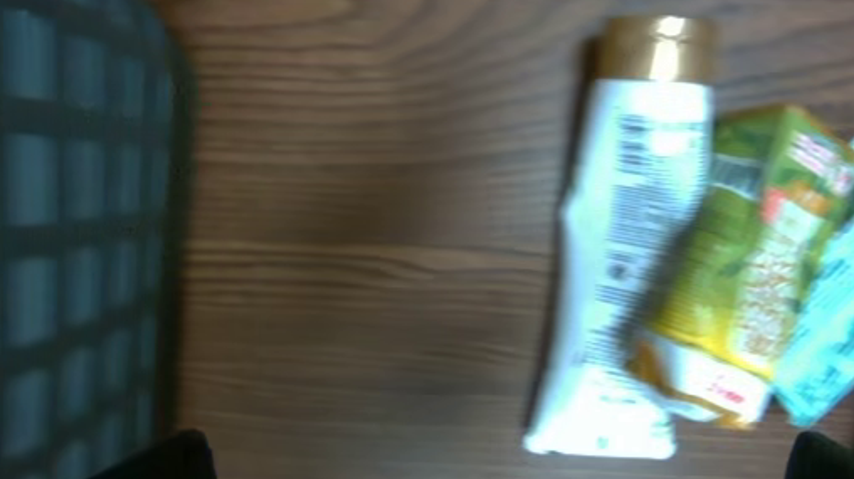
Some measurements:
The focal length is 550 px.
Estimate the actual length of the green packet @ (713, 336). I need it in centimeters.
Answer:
I'd put the green packet @ (713, 336) at 13.2 cm.
